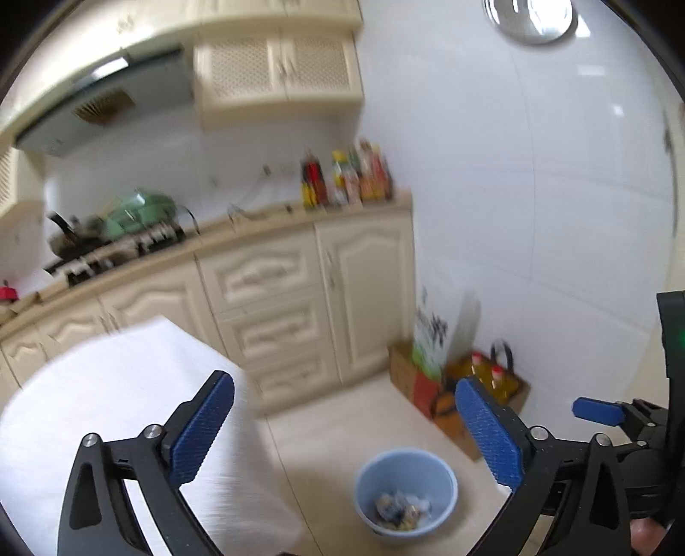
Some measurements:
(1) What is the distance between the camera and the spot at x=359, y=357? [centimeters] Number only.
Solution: 114.6
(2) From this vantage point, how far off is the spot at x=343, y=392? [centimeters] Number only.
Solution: 118.2
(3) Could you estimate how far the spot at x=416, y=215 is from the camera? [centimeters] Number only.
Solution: 104.4
